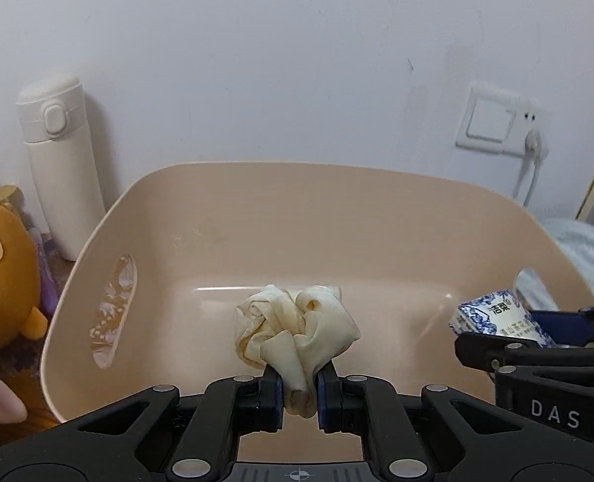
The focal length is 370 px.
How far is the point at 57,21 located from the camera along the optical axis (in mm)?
242

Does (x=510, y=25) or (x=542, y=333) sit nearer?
(x=542, y=333)

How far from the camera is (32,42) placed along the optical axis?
243 mm

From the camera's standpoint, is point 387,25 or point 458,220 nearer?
point 458,220

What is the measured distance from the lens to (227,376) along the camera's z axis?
25.4cm

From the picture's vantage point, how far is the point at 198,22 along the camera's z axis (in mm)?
289

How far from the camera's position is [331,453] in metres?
0.210

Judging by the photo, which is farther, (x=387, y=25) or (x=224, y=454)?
(x=387, y=25)

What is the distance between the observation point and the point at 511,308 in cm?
17.9

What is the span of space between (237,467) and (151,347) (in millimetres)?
215

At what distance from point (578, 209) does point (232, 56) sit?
701 mm

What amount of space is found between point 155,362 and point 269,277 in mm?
122

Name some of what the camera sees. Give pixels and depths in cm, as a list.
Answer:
- beige plastic container (400, 188): 27.6 cm
- crumpled cream cloth (296, 331): 14.1 cm
- cream thermos bottle (60, 164): 26.8 cm

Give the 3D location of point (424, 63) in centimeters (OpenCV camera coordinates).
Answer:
(14.0, -20.2, 36.2)

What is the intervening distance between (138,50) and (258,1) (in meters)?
0.119

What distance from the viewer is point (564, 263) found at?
0.207 metres

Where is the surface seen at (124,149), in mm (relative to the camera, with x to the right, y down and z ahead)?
(-178, -98, 345)

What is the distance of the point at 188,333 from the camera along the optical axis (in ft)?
0.919
